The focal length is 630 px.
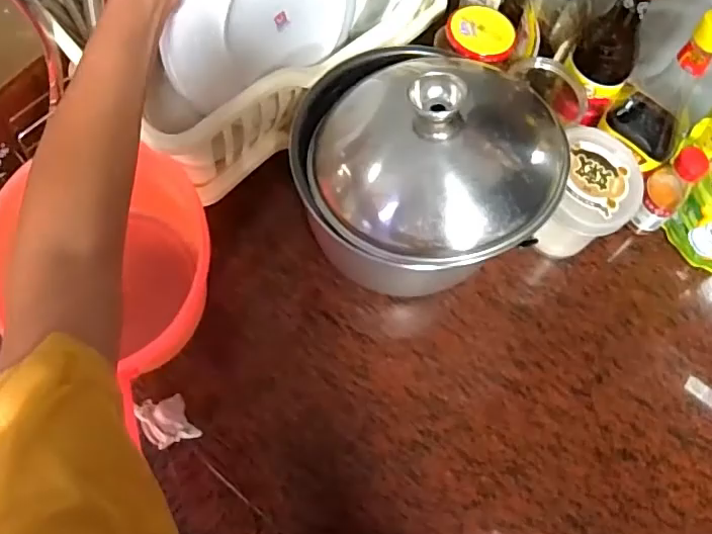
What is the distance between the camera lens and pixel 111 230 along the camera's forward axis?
1.044ft

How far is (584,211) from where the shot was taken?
0.53 metres

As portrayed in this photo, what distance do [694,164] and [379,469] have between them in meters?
0.41

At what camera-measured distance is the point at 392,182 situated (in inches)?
19.59

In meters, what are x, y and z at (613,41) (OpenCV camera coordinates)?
(0.244, -0.212, 0.529)

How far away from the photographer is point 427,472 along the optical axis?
0.54 meters

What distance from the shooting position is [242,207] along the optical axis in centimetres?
63.1

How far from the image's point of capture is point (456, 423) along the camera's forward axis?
0.56m

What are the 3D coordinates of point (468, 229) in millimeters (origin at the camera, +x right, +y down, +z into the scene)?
(90, -29, 493)

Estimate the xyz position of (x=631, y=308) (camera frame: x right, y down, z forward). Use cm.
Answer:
(28.7, 5.2, 61.4)

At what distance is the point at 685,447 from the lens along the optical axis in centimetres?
55.8

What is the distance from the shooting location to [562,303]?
61.2 cm

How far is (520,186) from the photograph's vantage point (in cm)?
46.9

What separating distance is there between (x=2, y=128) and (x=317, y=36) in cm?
33.3

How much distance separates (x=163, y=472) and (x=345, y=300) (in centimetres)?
24.2
